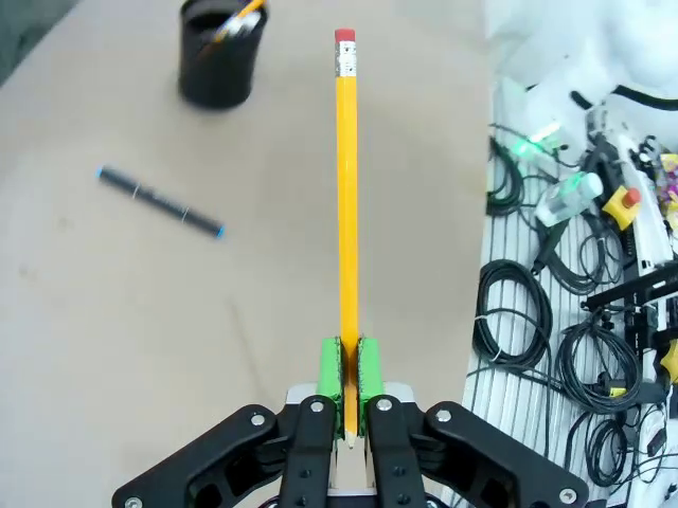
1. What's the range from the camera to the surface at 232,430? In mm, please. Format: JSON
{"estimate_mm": 91}
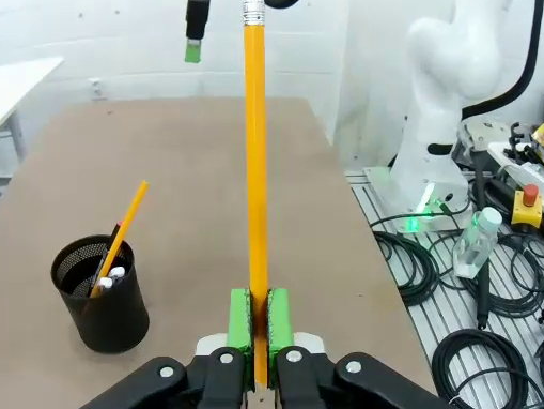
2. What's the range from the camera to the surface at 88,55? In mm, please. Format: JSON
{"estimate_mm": 1637}
